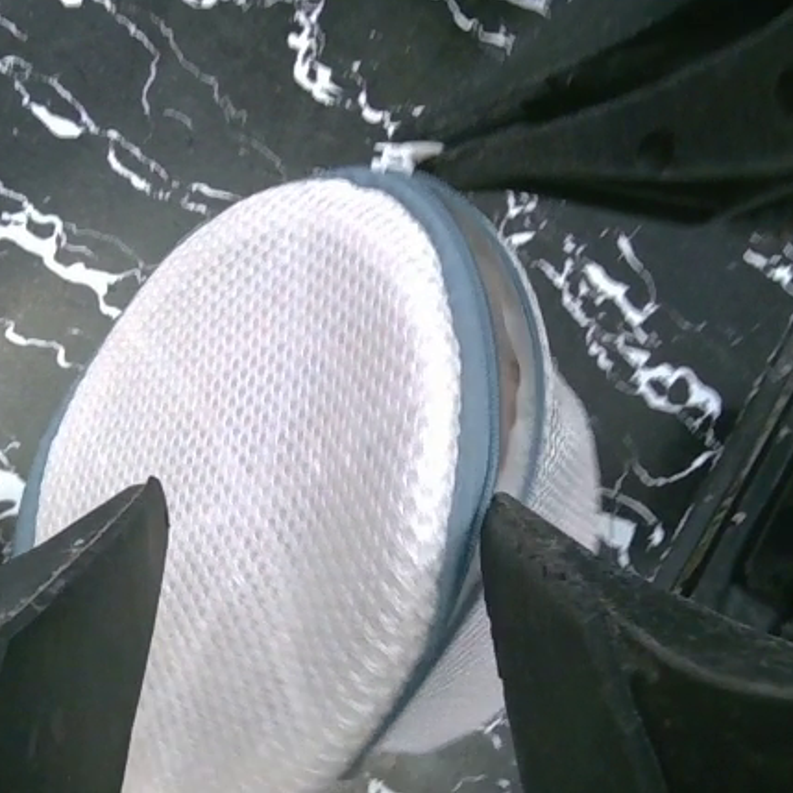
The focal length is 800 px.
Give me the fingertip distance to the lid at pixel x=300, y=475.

About 0.013 meters.

